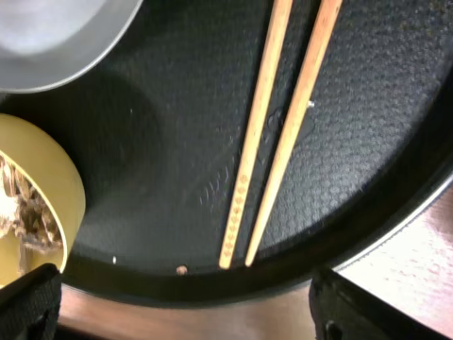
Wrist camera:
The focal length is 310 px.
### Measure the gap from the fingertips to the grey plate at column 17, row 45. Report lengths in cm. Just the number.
15.6

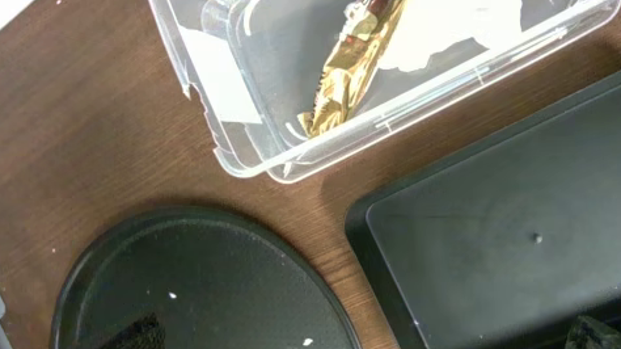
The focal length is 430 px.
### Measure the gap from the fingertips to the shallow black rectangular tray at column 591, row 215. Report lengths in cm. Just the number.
30.1

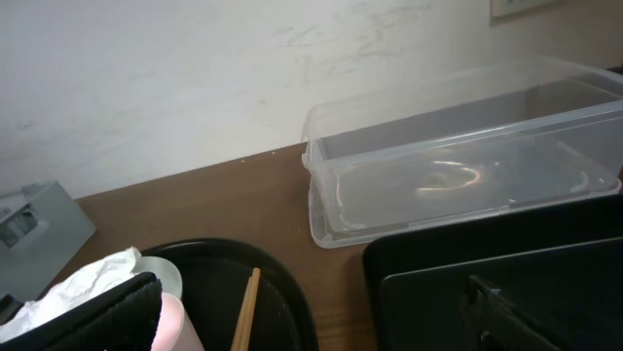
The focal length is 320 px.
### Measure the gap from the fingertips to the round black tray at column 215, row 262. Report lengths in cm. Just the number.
30.9

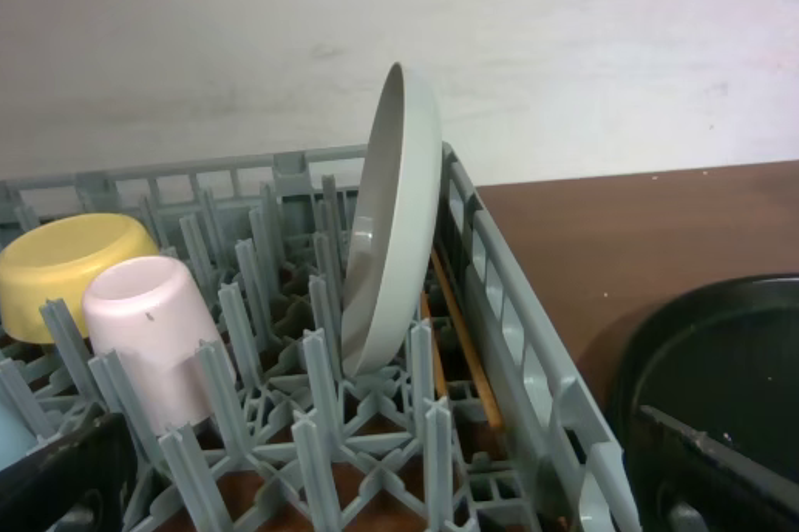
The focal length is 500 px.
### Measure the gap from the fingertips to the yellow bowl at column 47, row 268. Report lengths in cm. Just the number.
31.6

